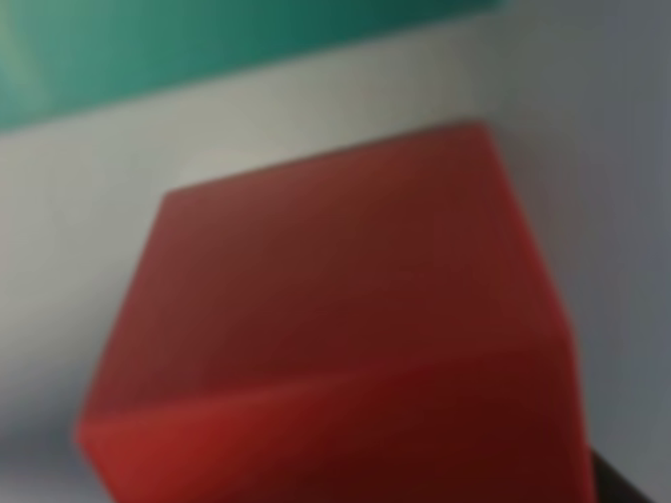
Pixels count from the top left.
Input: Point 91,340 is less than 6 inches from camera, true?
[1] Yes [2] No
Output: [1] Yes
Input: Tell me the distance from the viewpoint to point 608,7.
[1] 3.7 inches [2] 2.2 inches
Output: [1] 3.7 inches
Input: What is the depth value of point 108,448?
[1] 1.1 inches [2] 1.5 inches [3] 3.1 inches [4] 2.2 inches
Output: [3] 3.1 inches
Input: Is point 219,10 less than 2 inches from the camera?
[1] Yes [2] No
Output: [2] No
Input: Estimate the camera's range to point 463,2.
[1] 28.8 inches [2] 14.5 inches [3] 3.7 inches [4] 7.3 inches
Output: [3] 3.7 inches
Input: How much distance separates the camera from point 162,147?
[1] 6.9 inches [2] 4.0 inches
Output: [2] 4.0 inches
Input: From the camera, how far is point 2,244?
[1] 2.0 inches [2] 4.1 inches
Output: [2] 4.1 inches
